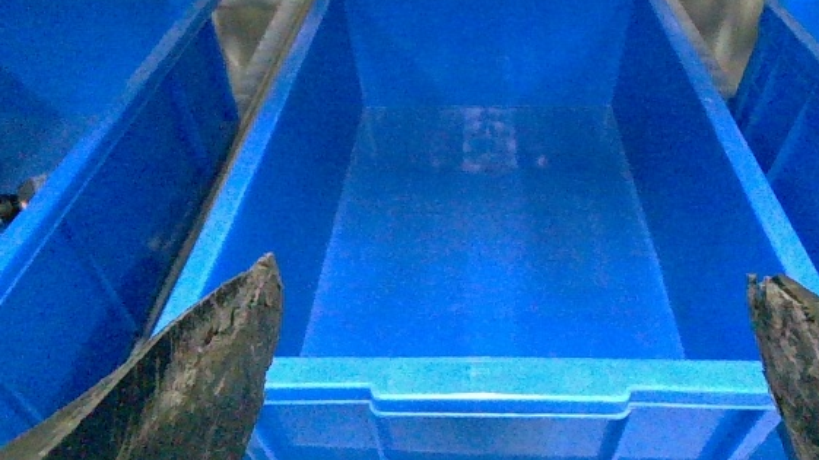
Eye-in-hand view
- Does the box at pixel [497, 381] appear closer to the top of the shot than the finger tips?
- no
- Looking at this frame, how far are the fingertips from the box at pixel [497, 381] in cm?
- 19.6 centimeters
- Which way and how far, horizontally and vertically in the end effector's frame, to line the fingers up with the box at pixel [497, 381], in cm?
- right by 0.6 centimeters, down by 16.1 centimeters
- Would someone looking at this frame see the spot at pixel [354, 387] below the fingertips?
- yes
